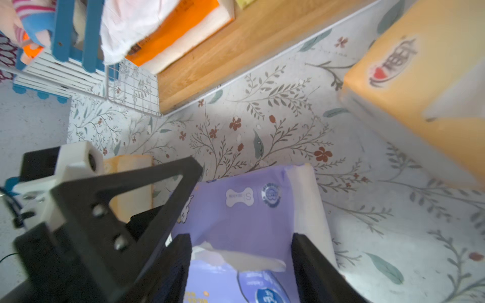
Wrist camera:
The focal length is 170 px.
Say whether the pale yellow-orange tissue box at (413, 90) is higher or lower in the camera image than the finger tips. higher
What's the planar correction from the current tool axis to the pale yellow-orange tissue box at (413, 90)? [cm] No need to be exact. right: 10 and up: 7
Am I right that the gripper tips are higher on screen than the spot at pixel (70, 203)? no
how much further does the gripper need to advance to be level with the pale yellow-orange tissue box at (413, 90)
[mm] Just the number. 39
